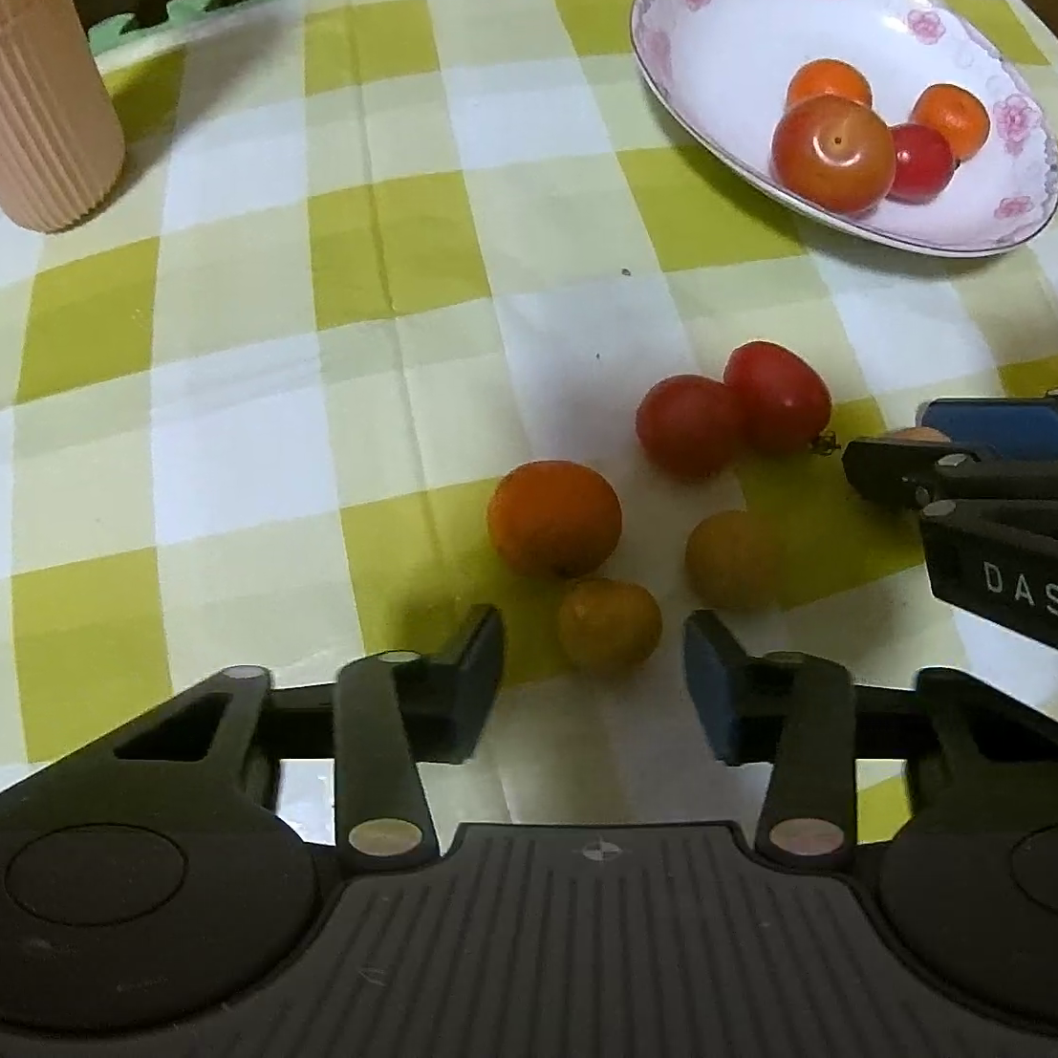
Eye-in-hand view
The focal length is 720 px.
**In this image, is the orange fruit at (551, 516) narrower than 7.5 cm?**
Yes.

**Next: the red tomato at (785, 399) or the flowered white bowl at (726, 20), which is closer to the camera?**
red tomato

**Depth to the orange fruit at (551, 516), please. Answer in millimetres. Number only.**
165

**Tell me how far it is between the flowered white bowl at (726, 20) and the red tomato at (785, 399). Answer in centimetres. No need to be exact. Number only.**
18

